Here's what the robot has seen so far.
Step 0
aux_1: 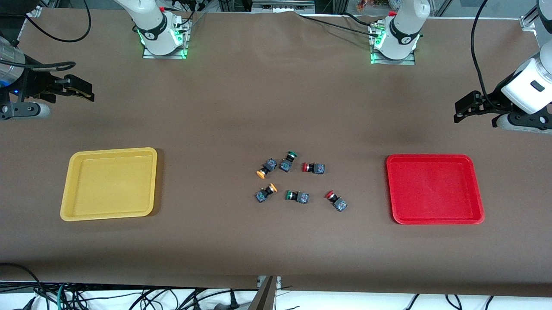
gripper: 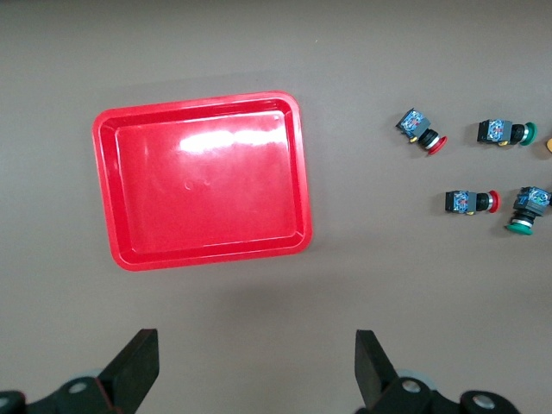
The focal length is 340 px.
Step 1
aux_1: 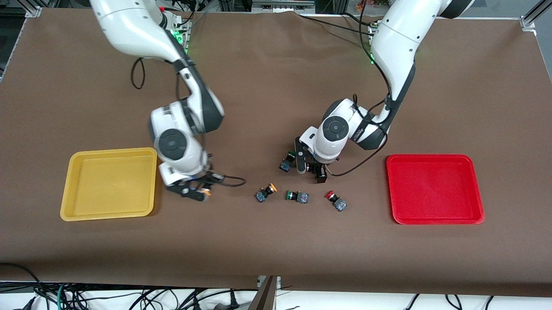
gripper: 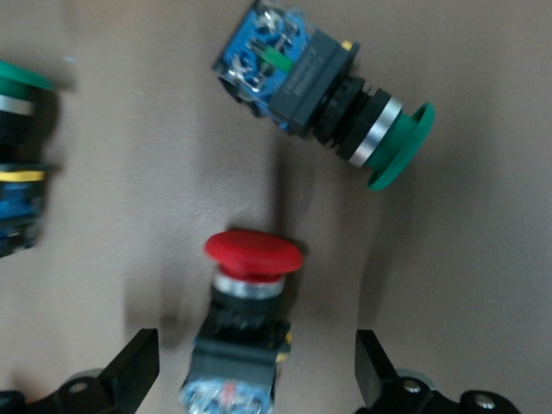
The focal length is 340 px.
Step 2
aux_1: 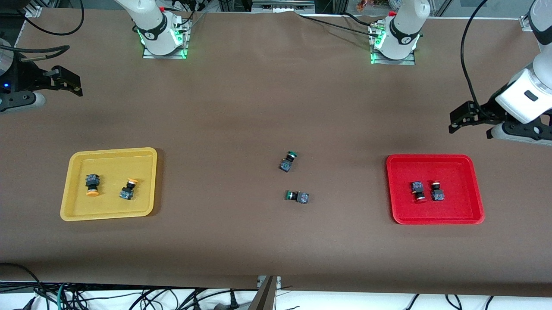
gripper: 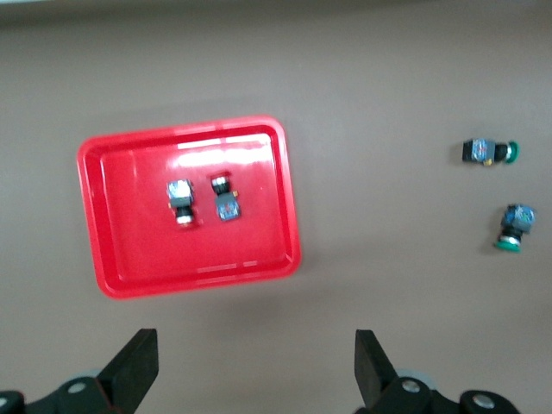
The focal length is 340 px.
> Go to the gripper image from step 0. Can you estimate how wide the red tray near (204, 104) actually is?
333 millimeters.
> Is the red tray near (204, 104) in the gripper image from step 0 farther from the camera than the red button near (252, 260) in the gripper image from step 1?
Yes.
